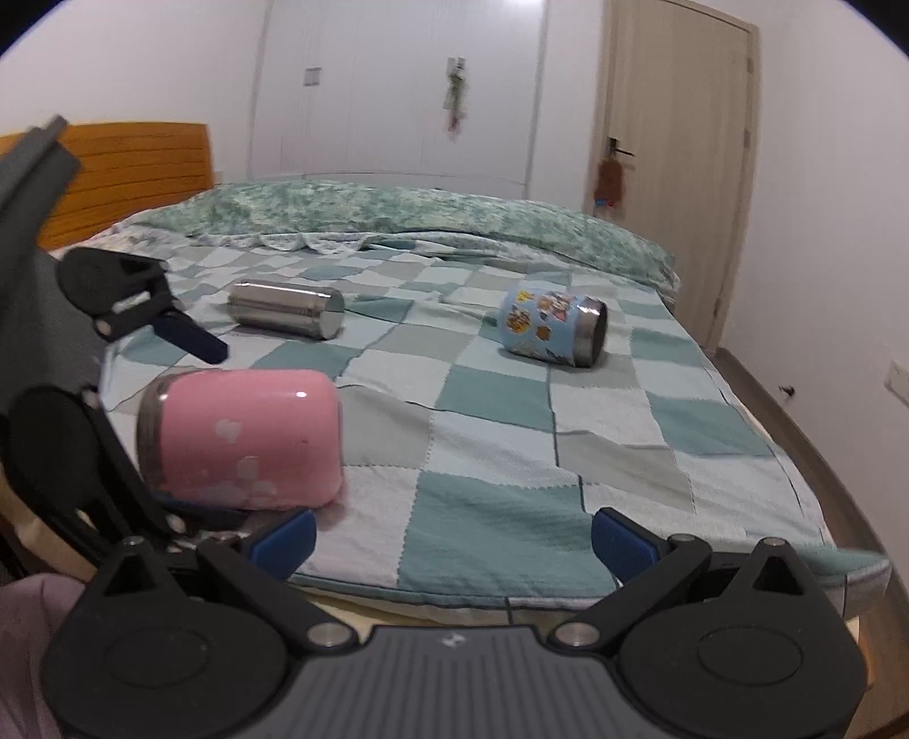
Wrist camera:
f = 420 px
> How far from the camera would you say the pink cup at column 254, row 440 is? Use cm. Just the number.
18.3
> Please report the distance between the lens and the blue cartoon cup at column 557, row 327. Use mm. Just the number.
438
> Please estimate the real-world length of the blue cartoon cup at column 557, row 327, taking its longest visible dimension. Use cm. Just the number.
12.1
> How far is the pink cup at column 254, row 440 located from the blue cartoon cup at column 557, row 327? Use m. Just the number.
0.343
